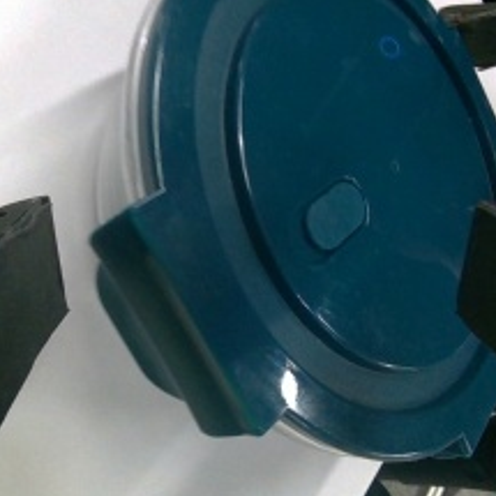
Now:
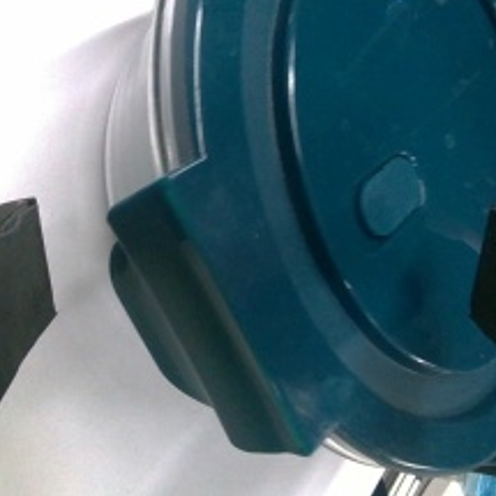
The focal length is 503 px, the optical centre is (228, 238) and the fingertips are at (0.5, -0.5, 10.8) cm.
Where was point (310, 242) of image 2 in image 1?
[261, 257]
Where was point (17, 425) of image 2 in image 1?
[23, 426]
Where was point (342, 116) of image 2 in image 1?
[288, 150]
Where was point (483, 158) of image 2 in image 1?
[433, 181]
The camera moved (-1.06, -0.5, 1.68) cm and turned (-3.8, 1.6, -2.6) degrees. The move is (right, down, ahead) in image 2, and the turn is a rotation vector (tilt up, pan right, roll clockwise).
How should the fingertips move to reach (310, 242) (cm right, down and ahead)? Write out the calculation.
In image 1: (261, 257)
Lens distortion: small
Without the rotation = (261, 257) rotated by (3.8, -1.6, 2.6) degrees = (247, 225)
Shift in x = 247 - 310 = -63 px
Pixels from centre = 247 - 228 = 19 px
Depth = (focal length * move right - pixels from centre * move ahead) / shift = (503 * (-1.06) - 19 * 1.68) / (-63) = (-533.18 - 31.92) / (-63) = -565.1 / (-63) = 9.0 cm
Right of the camera = (x - centre x) * depth / focal length = (310 - 228) * 9.0 / 503 = 1.5 cm
Down from the camera = (y - centre y) * depth / focal length = (242 - 238) * 9.0 / 503 = 0.1 cm
Offset = (right, down, depth) - fingertips = (1.5, 0.1, 9.0) - (0.5, -0.5, 10.8) = (1.0, 0.6, -1.8) cm
Between the fingers? yes
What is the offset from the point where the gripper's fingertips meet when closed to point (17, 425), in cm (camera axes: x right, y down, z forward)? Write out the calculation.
In image 1: (23, 426)
Lens distortion: small
Without the rotation = (23, 426) rotated by (3.8, -1.6, 2.6) degrees = (4, 381)
Shift in y = 381 - 425 = -44 px
Pixels from centre = 381 - 238 = 143 px
Depth = (focal length * move down - pixels from centre * move ahead) / shift = (503 * (-0.5) - 143 * 1.68) / (-44) = (-251.5 - 240.24) / (-44) = -491.74 / (-44) = 11.2 cm
Right of the camera = (x - centre x) * depth / focal length = (17 - 228) * 11.2 / 503 = -4.7 cm
Down from the camera = (y - centre y) * depth / focal length = (425 - 238) * 11.2 / 503 = 4.2 cm
Offset = (right, down, depth) - fingertips = (-4.7, 4.2, 11.2) - (0.5, -0.5, 10.8) = (-5.2, 4.7, 0.4) cm
Between the fingers? no
